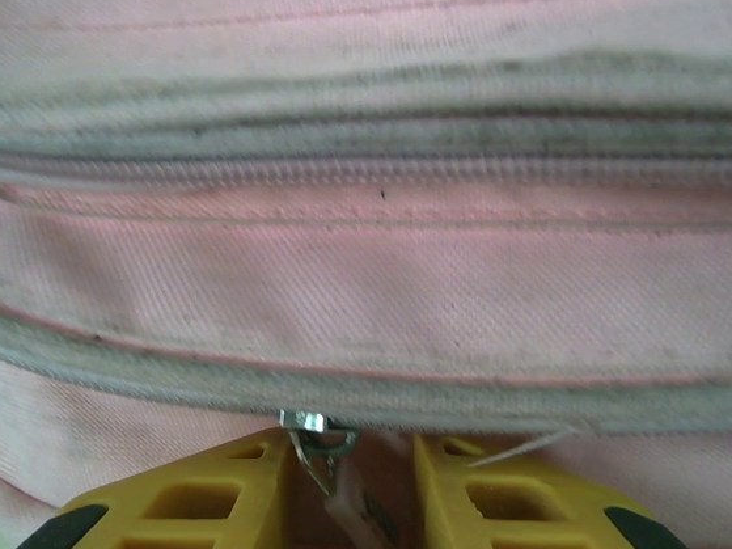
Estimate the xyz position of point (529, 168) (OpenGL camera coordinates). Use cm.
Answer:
(2.5, 1.6, -7.8)

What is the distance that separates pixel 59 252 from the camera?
3.39 inches

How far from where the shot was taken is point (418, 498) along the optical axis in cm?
8.3

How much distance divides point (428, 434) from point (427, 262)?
0.028 m

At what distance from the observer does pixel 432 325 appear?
78mm

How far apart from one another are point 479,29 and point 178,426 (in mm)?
85

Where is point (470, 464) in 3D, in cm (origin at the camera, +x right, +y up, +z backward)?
(1.5, -2.7, -7.5)

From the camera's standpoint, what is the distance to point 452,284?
0.258 feet

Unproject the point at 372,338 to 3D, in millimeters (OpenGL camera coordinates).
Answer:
(1, -10, -80)

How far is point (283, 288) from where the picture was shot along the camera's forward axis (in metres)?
0.081

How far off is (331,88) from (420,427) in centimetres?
5.2

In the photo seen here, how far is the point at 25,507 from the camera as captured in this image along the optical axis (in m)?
0.099

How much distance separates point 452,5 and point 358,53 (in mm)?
17

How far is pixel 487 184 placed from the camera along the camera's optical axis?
3.18 inches

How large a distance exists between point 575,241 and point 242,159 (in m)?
0.054

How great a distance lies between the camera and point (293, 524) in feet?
0.291

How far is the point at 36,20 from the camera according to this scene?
9.2 cm

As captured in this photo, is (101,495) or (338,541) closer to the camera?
(101,495)

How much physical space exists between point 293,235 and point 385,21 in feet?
0.120
